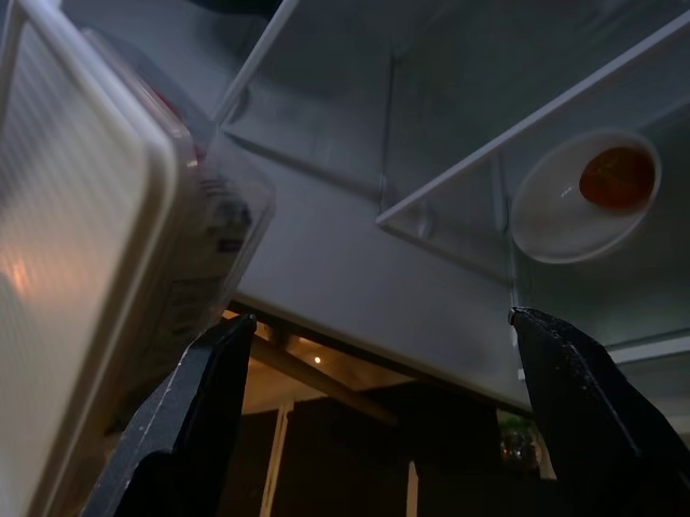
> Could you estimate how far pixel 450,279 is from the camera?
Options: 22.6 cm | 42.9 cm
42.9 cm
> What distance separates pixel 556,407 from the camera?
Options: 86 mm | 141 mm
86 mm
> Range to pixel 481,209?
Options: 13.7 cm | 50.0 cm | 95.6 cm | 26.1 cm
50.0 cm
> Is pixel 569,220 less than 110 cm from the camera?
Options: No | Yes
Yes
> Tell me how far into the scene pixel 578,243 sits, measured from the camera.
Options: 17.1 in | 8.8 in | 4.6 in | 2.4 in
17.1 in
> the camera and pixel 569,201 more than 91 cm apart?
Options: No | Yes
No
